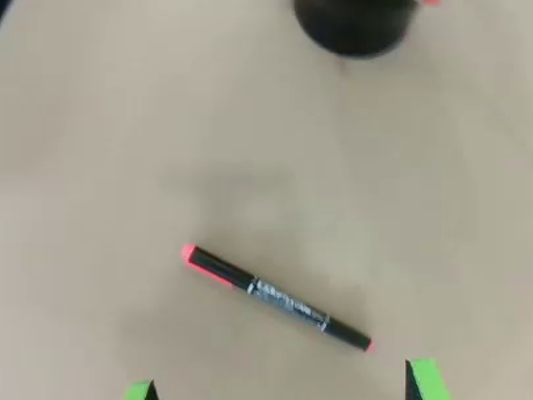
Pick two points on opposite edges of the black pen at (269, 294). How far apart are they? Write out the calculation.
Physical size ≈ 13.6 cm
Opposite edges: (183, 251), (372, 347)
Size in pixels = √((372 - 183)² + (347 - 251)²) = 212 px
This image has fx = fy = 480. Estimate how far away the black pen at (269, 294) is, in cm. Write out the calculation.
Depth = focal length · physical size / size in pixels = 480 · 13.6 / 212 = 30.8 cm
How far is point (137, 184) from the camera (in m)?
0.304
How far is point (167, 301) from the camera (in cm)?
30.7
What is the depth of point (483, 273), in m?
0.309
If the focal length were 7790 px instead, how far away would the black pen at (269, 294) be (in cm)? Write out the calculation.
Depth = focal length · physical size / size in pixels = 7790 · 13.6 / 212 = 499.7 cm
